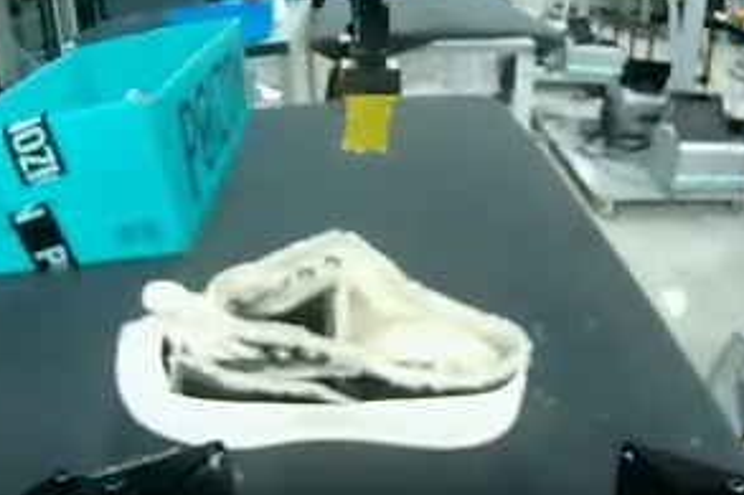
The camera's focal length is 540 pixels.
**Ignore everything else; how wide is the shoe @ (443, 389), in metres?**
about 0.124 metres

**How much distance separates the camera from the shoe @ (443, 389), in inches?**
about 11.5 inches

